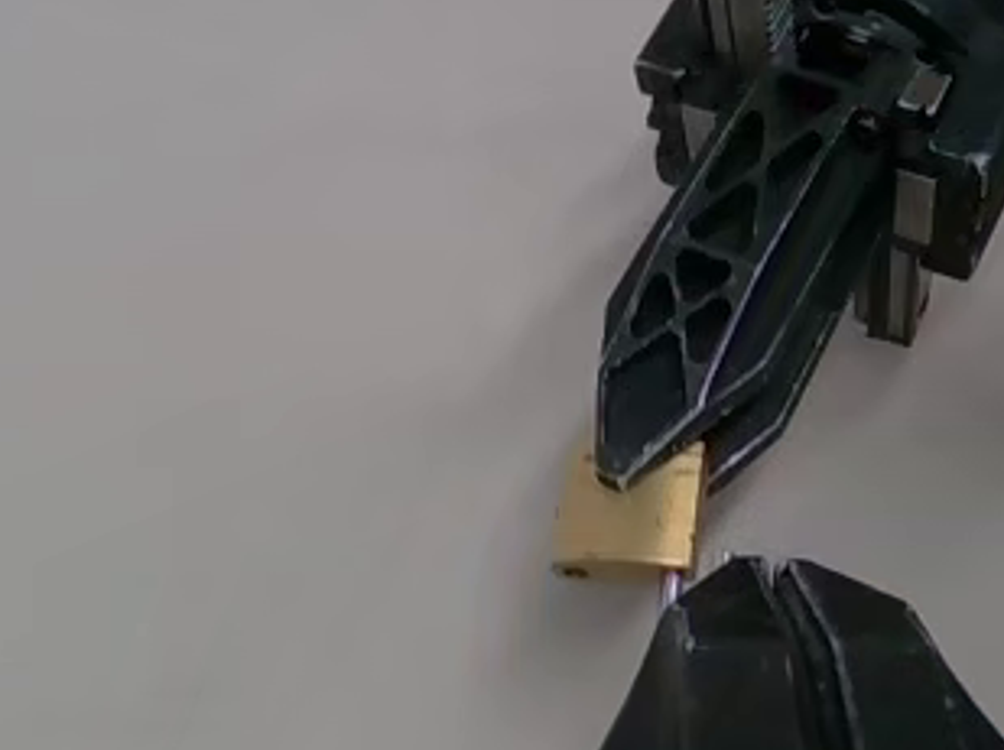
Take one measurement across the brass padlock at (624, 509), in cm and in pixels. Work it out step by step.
Actual size ≈ 2.3 cm
Edges: (557, 508), (700, 512)
Size in the image = √((700 − 557)² + (512 − 508)²) = 143 px
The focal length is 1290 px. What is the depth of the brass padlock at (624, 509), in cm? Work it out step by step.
Depth = focal length × actual size / size in the image = 1290 × 2.3 / 143 = 20.7 cm
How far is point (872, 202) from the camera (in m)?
0.218
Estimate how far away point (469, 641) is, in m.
0.234
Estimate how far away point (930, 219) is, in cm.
22.0
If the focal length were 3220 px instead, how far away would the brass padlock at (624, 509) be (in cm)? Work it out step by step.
Depth = focal length × actual size / size in the image = 3220 × 2.3 / 143 = 51.8 cm
